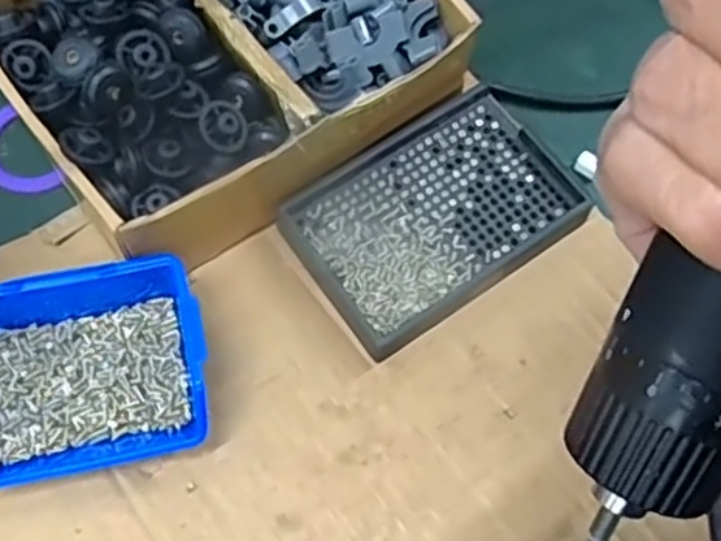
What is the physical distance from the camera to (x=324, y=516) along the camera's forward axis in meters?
0.367

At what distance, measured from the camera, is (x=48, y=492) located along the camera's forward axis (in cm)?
36.5

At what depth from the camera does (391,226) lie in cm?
41.1

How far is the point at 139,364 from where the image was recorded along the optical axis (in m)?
0.374

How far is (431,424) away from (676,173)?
26.3 cm

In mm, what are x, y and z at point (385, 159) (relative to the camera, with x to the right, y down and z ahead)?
(13, -58, 427)

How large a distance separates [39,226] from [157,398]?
0.402 ft

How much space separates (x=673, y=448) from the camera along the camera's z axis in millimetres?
161

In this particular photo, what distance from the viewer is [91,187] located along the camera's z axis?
35.0 centimetres

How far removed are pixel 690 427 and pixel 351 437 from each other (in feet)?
0.789

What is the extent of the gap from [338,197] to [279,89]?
69 millimetres

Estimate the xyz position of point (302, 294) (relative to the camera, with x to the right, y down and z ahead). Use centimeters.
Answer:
(-3.0, 1.2, 41.2)

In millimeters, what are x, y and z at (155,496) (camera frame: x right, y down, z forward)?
(-93, 102, 365)

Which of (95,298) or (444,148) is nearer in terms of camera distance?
(95,298)

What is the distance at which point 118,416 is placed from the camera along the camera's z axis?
0.367 metres

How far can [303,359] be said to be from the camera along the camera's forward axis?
1.310 feet

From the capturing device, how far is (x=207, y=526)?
361mm

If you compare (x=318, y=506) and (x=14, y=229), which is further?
(x=14, y=229)

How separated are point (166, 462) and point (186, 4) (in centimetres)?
21.6

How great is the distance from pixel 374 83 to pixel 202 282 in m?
0.131

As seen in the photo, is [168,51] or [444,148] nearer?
[168,51]
